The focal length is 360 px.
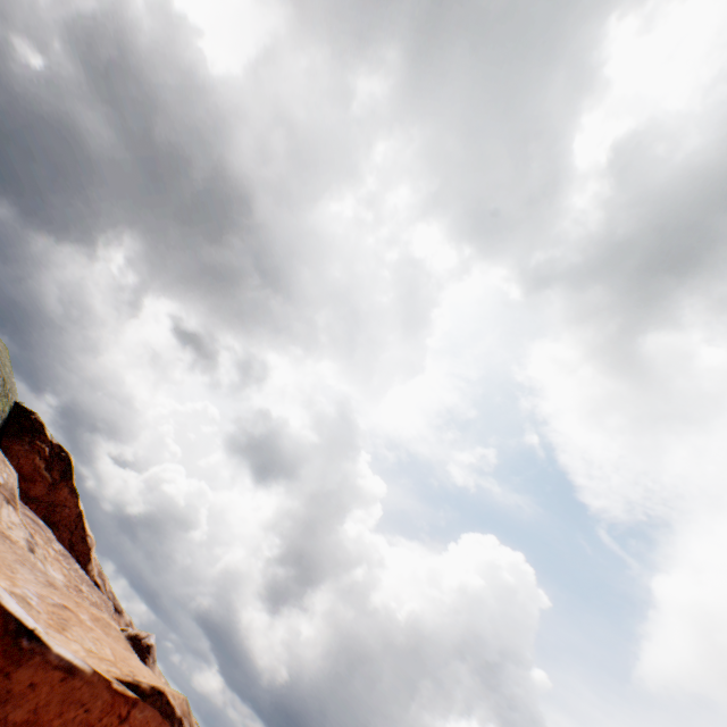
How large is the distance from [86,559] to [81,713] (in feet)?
165

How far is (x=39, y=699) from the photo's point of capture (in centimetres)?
853

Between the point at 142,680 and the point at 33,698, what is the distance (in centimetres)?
329

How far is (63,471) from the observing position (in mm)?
47094

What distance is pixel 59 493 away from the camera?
149ft

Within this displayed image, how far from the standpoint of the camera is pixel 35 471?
45125 mm

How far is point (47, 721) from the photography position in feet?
28.5

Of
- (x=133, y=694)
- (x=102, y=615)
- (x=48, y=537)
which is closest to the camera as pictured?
(x=133, y=694)

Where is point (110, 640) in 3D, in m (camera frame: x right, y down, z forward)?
(-9.36, 10.25, 13.47)

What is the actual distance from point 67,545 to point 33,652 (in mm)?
49477

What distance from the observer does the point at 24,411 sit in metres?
47.9

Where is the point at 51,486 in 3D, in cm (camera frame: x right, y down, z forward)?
(-3890, 1537, 4534)

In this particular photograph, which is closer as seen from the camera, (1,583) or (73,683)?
(73,683)

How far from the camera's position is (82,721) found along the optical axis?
365 inches

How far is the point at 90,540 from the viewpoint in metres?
47.8

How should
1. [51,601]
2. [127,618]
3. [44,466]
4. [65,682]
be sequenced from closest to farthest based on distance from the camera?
[65,682], [51,601], [44,466], [127,618]

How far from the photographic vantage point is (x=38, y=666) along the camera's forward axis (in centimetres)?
853

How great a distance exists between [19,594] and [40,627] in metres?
2.71

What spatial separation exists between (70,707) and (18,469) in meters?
49.1

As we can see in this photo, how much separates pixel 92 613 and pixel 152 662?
1628cm

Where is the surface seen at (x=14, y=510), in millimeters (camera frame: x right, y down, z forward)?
(-17312, 7291, 18016)

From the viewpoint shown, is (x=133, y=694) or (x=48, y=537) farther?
(x=48, y=537)

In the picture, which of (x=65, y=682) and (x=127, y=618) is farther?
(x=127, y=618)
